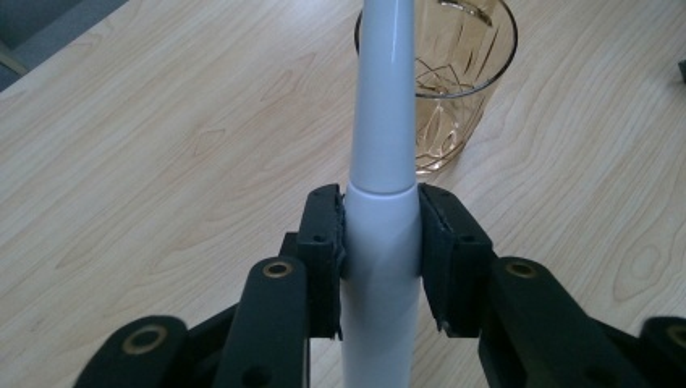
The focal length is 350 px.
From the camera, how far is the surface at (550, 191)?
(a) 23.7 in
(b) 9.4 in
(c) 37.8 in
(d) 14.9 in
b
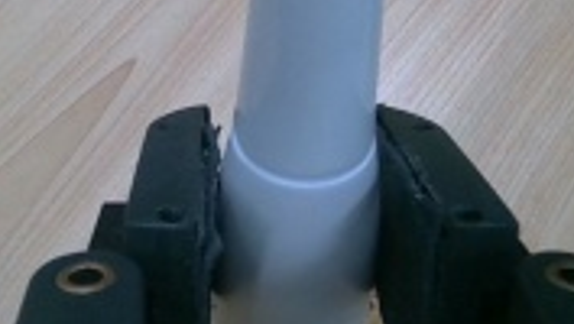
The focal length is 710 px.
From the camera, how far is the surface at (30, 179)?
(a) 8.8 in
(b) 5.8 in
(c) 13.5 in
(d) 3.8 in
a
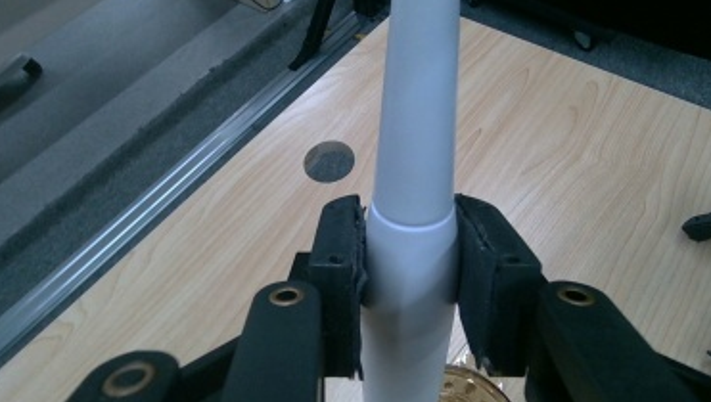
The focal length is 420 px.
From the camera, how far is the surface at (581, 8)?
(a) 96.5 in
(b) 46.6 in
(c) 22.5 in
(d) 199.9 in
b
